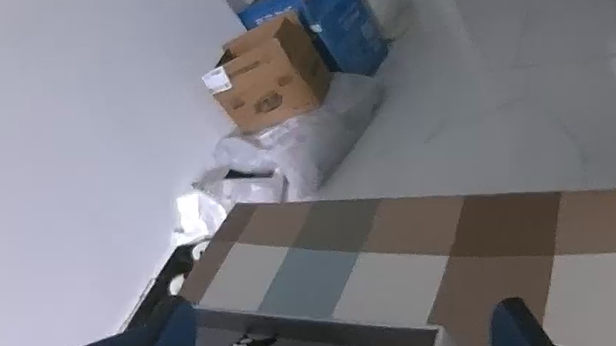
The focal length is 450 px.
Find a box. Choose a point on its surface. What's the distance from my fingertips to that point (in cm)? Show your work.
Where the fingertips would meet: pixel (349, 305), depth ~ 12.9 cm
Box: pixel (270, 74), depth ~ 108.8 cm
Forward = object depth - fingertip depth = 108.8 - 12.9 = 95.9 cm
Right of the fingertips ~ -19.1 cm
Down from the fingertips ~ -30.3 cm
Total distance = sqrt(forward**2 + right**2 + down**2) = sqrt(95.9**2 + (-19.1)**2 + (-30.3)**2) = 102.4 cm
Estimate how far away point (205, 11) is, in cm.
119.8
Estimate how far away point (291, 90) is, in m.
1.112
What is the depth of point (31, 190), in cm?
82.7
